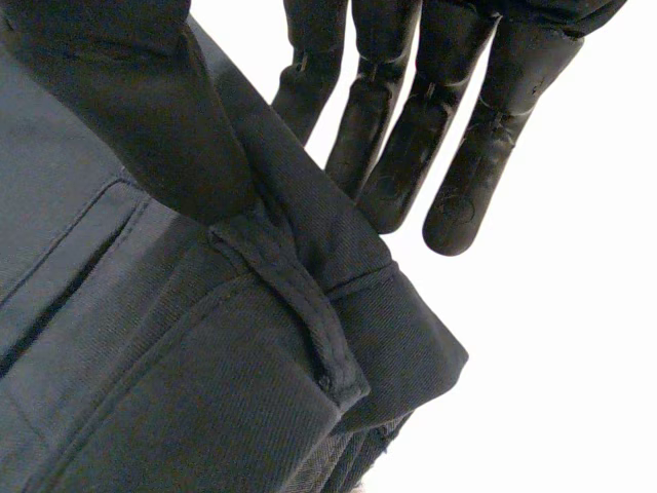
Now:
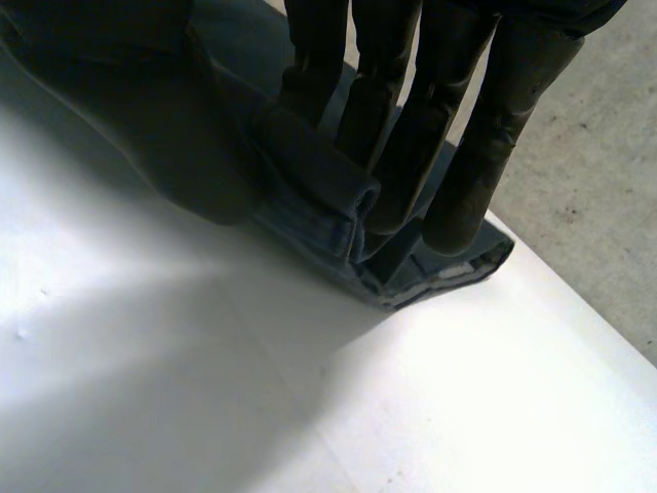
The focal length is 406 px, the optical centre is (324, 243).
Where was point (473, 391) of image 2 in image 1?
out of view
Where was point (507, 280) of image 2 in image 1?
[453, 319]
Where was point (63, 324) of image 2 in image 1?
out of view
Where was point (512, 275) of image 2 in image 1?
[458, 308]
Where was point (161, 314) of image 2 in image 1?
out of view
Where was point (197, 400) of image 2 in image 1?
out of view
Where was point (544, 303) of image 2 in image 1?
[499, 326]
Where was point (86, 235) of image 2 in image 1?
out of view
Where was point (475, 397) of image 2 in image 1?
out of view
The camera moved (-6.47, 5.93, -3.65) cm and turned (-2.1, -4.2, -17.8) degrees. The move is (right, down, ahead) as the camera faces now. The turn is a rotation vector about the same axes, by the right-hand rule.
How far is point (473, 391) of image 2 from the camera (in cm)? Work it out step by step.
Match in image 1: out of view, so can't triangulate
Depth by eye ~ 24.0 cm
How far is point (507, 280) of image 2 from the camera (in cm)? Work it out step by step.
Match in image 1: (453, 319)
Lens distortion: small
Without the rotation = (453, 319) rotated by (2.1, 4.2, 17.8) degrees = (457, 346)
Disparity in y = 346 - 280 = 66 px
Pixels from centre = 346 - 243 = 103 px
Depth = (focal length * move down - pixels from centre * move ahead) / disparity = (406 * 5.93 - 103 * (-3.65)) / 66 = (2407.58 - (-375.95)) / 66 = 2783.53 / 66 = 42.2 cm
